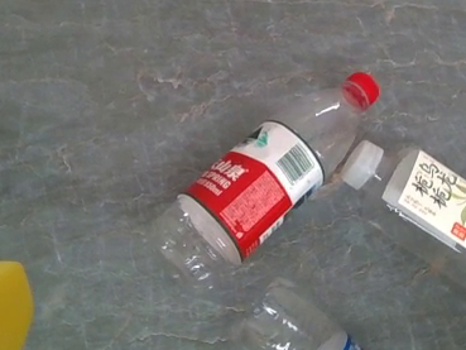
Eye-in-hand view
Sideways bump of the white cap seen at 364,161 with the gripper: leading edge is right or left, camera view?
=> right
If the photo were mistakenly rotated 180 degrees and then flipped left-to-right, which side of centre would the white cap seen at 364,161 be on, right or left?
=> right
